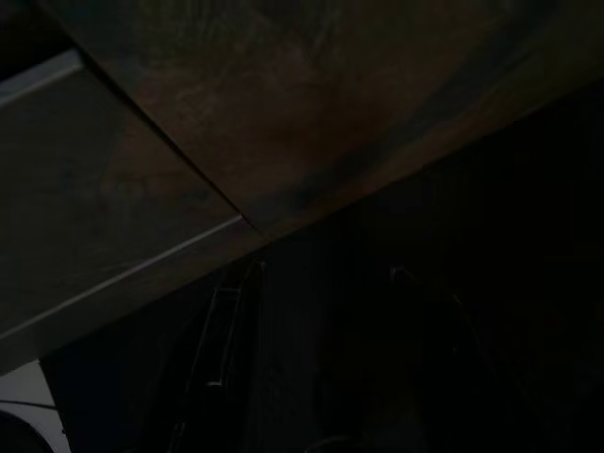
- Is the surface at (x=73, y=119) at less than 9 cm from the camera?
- no
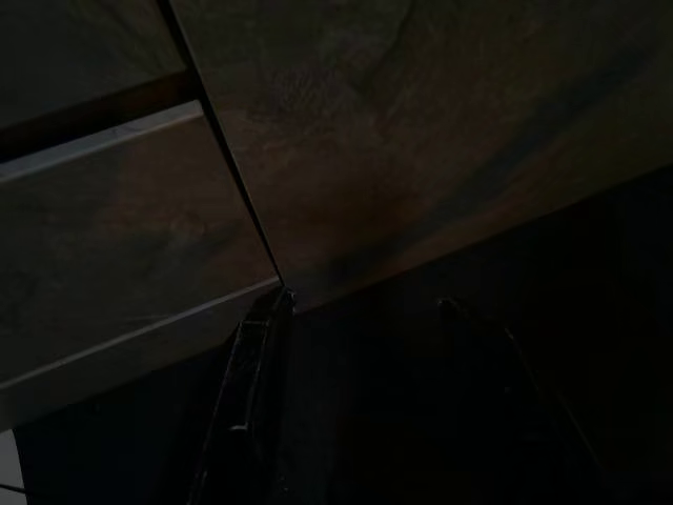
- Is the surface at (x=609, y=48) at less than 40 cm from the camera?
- yes
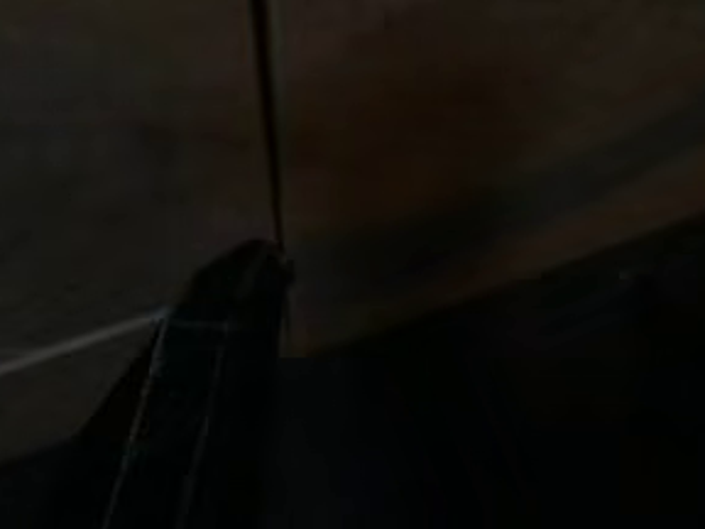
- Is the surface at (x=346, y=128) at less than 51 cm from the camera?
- yes
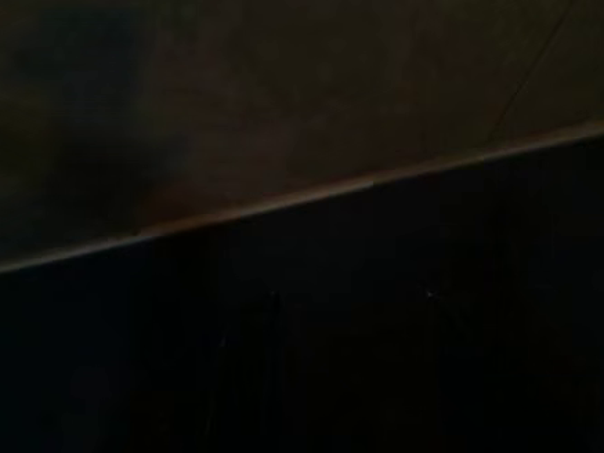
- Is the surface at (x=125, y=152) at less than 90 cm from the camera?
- yes
